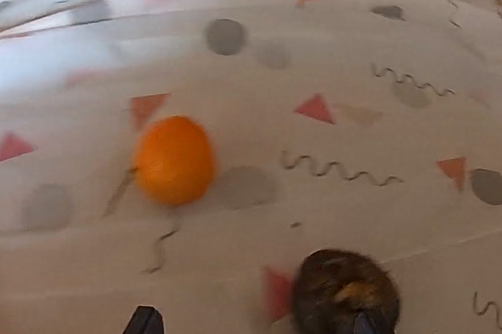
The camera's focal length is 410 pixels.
Query: how wide would u say the orange fruit at (174, 159) is
Round it.
Result: 4 cm
Query: Guess how far the dark brown fruit at (338, 310) is from the lens. Round it.
Result: 15 cm
